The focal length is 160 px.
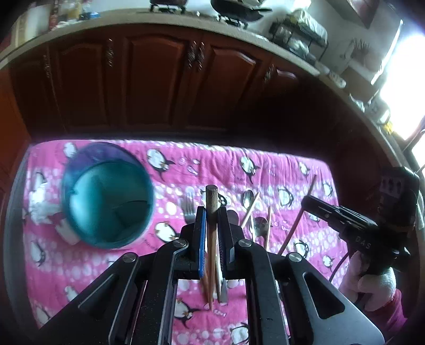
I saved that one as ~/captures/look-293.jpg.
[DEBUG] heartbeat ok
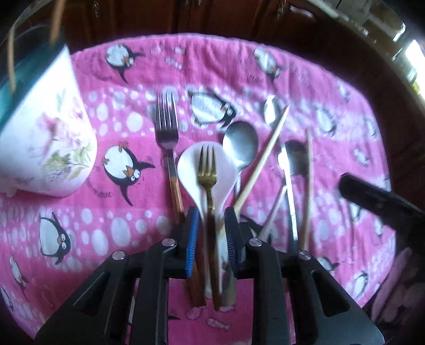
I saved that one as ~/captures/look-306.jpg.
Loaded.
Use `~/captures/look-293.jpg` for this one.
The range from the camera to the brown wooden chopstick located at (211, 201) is 4.7 inches.
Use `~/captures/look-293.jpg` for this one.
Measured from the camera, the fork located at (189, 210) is 12.0 inches away.
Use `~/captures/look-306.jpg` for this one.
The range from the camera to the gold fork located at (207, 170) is 5.8 inches.
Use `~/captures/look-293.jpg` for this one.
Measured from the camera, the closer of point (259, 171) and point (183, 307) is point (183, 307).
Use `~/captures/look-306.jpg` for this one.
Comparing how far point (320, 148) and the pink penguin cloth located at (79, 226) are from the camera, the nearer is the pink penguin cloth located at (79, 226).
